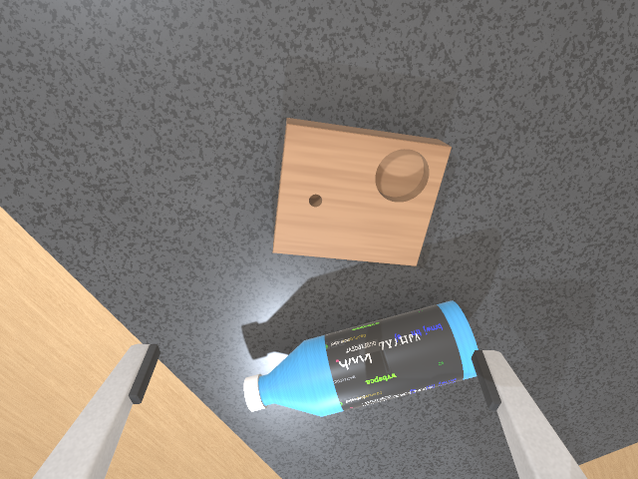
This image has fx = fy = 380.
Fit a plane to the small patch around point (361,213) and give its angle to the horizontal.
approx. 0 degrees
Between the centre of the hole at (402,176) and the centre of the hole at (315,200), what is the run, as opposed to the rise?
approx. 6.5 centimeters
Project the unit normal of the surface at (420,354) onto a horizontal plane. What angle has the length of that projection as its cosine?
approx. 52 degrees
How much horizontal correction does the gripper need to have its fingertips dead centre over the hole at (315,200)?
approx. 2.3 centimeters
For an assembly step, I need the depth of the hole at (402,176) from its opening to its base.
approx. 1.2 centimeters
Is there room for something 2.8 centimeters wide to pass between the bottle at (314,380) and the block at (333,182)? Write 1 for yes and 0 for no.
1
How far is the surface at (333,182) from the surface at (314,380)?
approx. 16.3 centimeters
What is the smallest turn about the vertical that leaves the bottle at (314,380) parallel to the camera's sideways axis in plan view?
approx. 15 degrees
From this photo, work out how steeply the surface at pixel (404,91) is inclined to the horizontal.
approx. 0 degrees
